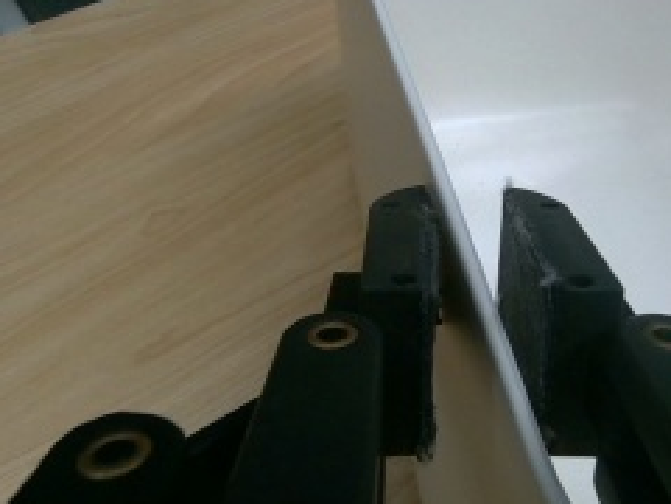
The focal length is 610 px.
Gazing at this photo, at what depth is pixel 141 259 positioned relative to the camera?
272mm

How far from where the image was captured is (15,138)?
0.325m

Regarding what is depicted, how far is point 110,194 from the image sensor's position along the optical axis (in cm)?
29.7

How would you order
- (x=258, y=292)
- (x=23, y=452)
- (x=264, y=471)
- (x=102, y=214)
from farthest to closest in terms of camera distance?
(x=102, y=214) → (x=258, y=292) → (x=23, y=452) → (x=264, y=471)

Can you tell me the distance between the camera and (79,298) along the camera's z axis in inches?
10.33

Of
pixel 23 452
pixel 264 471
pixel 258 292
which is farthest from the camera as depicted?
pixel 258 292

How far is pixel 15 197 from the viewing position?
300 mm

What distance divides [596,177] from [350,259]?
11.9cm

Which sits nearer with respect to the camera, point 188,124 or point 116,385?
point 116,385

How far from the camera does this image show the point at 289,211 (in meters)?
0.283

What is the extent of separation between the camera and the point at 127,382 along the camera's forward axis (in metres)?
0.237

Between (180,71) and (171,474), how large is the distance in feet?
1.066

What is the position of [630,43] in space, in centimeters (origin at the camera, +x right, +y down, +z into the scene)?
(13.9, -9.8, 26.7)

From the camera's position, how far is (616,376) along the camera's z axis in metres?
0.067

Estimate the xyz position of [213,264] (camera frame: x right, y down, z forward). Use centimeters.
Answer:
(-5.1, 0.5, 26.7)

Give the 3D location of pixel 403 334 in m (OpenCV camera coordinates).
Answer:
(0.009, 0.011, 0.079)

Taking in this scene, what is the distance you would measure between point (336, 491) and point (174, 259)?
0.229 m

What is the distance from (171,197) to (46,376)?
9.3 cm

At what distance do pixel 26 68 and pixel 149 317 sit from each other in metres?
0.196

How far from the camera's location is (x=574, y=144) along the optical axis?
0.278 m

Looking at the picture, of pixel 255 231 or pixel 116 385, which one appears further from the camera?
pixel 255 231

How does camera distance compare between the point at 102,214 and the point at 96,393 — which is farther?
the point at 102,214

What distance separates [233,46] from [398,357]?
32.2 cm
